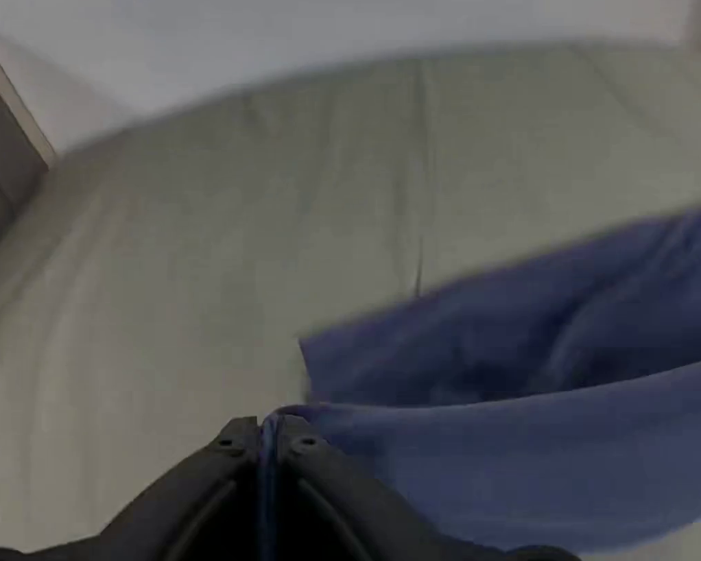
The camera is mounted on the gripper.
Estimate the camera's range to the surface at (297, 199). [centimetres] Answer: Approx. 35.1 centimetres
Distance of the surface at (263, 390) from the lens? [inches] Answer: Approx. 9.1 inches
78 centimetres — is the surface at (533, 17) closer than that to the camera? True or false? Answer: True
